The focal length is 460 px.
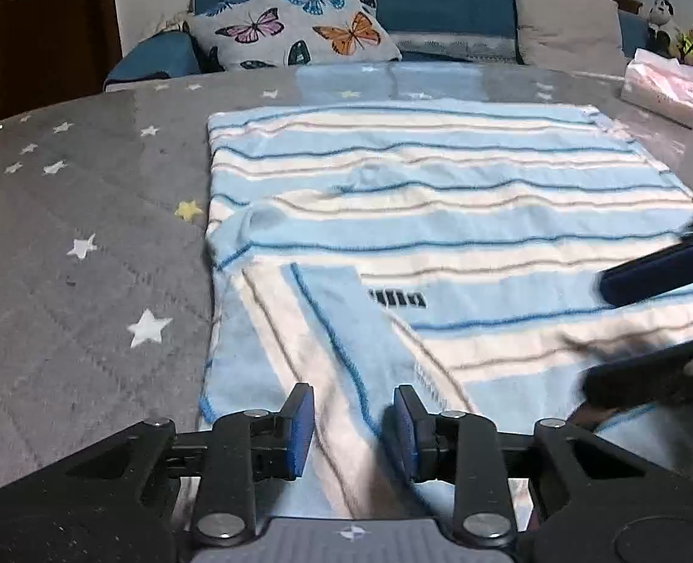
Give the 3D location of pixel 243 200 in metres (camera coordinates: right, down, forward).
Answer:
(-0.064, -0.050, 0.276)

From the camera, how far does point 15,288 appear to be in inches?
9.08

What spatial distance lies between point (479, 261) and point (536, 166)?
0.482 feet

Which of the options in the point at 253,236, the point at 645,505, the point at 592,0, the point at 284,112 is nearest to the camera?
the point at 645,505

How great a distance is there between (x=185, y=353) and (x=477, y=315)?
140 mm

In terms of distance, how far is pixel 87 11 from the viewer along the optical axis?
5.121 ft

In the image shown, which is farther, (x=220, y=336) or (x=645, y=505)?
(x=220, y=336)

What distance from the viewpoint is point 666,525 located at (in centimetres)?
4.9

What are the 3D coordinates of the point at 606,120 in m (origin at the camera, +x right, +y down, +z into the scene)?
(0.284, -0.178, 0.420)

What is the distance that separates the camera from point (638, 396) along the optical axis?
116 millimetres

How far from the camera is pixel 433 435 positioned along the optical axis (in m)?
0.105

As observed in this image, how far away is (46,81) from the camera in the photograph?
1709 mm

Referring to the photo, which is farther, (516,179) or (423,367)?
(516,179)

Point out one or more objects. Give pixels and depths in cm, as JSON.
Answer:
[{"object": "pink tissue box", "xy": [665, 84], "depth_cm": 47.4}, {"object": "butterfly pillow", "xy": [291, 26], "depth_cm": 132.7}, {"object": "blue sofa", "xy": [444, 7], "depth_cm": 163.2}, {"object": "grey star-patterned table", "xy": [46, 283], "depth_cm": 23.4}]

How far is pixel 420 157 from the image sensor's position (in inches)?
13.43

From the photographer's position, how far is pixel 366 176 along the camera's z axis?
314 millimetres

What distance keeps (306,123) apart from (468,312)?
237 millimetres

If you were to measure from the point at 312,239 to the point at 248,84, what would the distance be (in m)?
0.322
